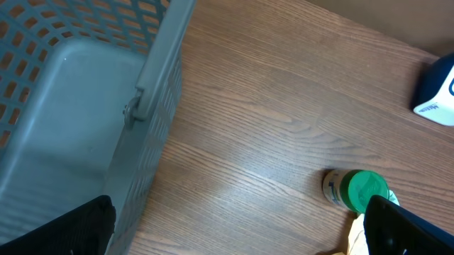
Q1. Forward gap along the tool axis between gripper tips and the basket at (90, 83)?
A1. 33.5 cm

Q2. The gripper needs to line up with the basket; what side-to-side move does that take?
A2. left by 24.9 cm

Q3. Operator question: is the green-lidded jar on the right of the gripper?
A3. yes

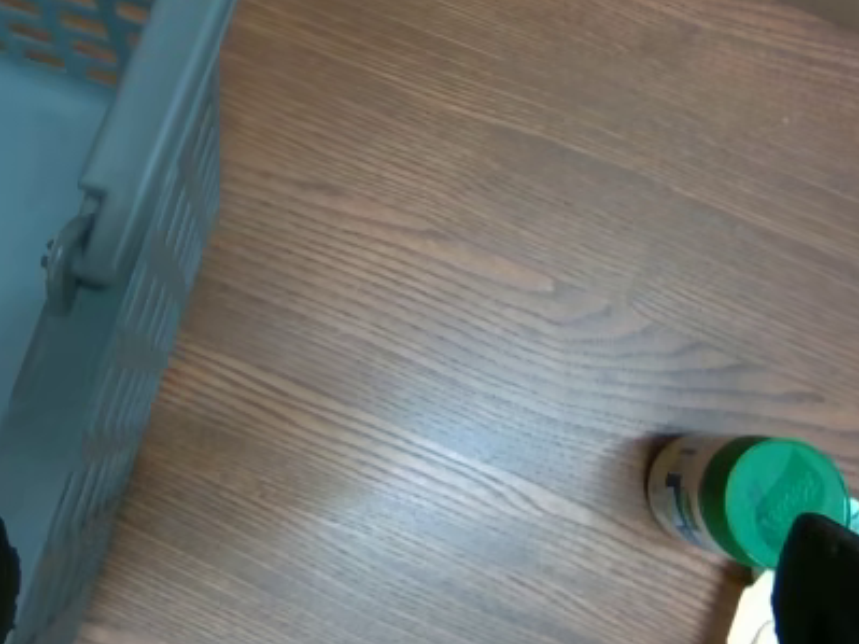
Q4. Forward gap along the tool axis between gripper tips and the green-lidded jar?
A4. 15.9 cm

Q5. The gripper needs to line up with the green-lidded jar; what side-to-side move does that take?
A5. right by 15.7 cm

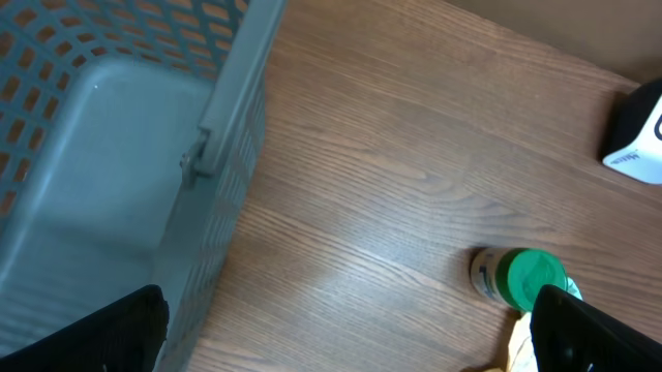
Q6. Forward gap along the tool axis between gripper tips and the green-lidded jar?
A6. 15.7 cm

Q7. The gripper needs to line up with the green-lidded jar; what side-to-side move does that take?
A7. right by 15.6 cm

